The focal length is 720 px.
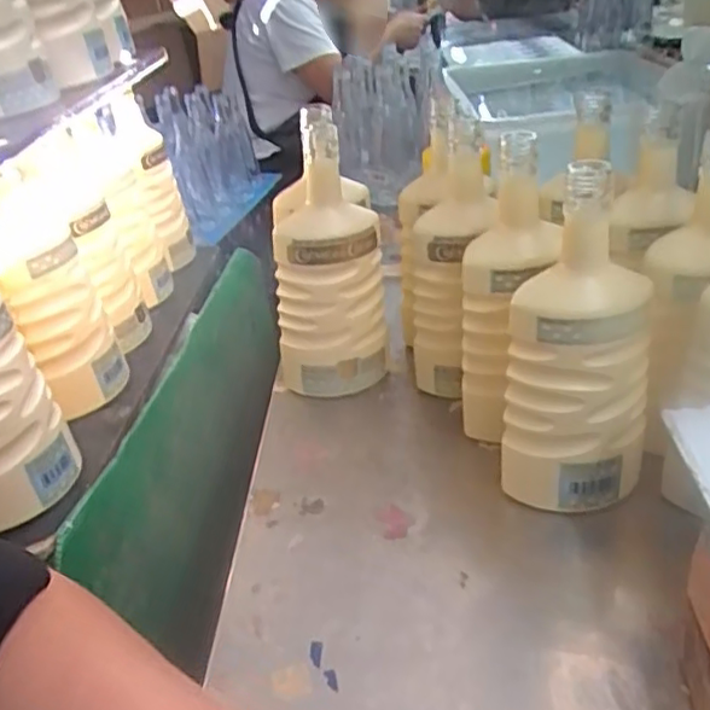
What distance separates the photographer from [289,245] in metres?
0.630

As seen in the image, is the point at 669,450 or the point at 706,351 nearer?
the point at 706,351

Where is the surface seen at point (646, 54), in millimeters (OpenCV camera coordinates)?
(473, -487, 1169)

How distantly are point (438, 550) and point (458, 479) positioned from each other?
0.082 metres

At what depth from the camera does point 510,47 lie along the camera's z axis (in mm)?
1318

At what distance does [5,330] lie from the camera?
532 mm

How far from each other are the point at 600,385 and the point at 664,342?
60mm

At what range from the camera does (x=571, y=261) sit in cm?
53.1

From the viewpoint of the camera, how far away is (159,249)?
883mm

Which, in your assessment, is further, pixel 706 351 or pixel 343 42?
pixel 343 42

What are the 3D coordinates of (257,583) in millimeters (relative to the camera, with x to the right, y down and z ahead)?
(-69, 163, 513)

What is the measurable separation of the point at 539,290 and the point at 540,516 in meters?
0.183

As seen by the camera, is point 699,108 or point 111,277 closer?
point 111,277

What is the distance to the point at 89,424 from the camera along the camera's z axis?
0.683m

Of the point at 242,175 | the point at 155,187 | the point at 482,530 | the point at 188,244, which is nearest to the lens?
the point at 482,530

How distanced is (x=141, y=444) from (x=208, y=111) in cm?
79.1

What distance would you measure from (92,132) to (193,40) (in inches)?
43.66

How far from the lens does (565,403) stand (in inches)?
19.88

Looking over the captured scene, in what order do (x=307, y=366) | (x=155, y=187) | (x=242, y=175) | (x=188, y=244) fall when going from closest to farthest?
(x=307, y=366), (x=155, y=187), (x=188, y=244), (x=242, y=175)

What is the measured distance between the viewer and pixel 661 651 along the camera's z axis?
0.441 m

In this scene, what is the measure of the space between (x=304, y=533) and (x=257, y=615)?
0.271ft

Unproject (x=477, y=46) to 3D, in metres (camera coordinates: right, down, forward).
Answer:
(0.251, -0.632, 1.476)

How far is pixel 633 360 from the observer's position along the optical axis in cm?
49.6
